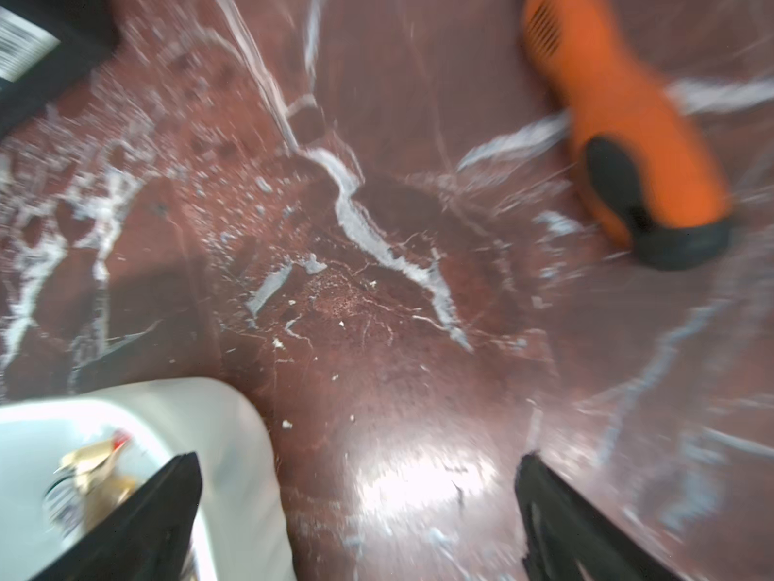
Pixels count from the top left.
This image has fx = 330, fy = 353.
Estimate the sideways and vertical offset of the orange screwdriver located at (649, 177) from the gripper's line of sight.
right 8.8 cm, up 7.1 cm

How far forward is the orange screwdriver located at (649, 177), measured from the fingertips along where the gripper points?
3.8 cm

